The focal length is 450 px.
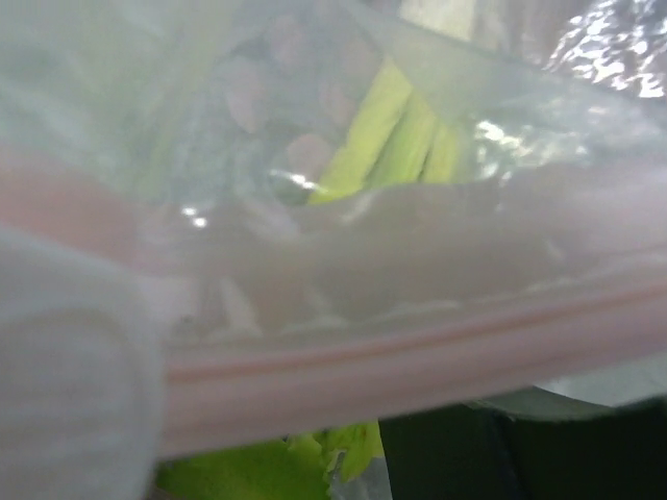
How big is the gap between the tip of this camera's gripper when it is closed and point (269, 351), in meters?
0.016

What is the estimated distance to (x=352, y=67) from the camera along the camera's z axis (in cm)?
24.0

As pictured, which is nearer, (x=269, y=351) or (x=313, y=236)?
(x=269, y=351)

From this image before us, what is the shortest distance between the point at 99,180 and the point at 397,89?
0.156 m

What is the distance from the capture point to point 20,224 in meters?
0.136

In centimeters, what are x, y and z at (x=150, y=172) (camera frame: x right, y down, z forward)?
(-7.0, -2.9, 16.5)

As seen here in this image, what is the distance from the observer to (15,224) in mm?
136

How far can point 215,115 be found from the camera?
0.629 ft

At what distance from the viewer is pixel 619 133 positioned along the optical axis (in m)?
0.268

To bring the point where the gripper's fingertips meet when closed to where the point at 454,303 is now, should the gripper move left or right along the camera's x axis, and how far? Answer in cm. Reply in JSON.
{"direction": "right", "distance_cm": 7.2}

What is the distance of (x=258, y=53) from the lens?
22.1cm

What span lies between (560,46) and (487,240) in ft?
0.500

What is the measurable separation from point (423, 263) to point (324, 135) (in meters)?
0.074

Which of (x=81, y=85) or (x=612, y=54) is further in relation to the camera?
(x=612, y=54)

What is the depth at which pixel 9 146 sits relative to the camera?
0.144m

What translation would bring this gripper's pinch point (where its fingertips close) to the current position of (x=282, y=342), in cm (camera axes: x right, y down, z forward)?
(0.3, 1.3, 0.6)

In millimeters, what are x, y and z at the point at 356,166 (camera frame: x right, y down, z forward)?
(10, -38, 206)

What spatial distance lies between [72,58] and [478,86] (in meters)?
0.201

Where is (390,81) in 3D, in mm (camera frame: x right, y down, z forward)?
(29, -88, 241)

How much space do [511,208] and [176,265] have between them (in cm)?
15.8

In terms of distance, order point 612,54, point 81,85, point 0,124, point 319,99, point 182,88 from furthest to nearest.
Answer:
point 612,54 > point 319,99 > point 182,88 > point 81,85 > point 0,124

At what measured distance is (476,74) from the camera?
0.256 meters

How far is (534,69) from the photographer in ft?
0.886

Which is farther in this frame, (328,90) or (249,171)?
(328,90)

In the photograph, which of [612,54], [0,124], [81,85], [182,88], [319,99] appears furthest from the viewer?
[612,54]

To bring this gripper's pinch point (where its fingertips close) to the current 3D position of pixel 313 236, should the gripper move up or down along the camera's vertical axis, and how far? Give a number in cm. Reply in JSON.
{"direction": "up", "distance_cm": 2.3}

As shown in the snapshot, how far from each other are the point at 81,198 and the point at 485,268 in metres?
0.167
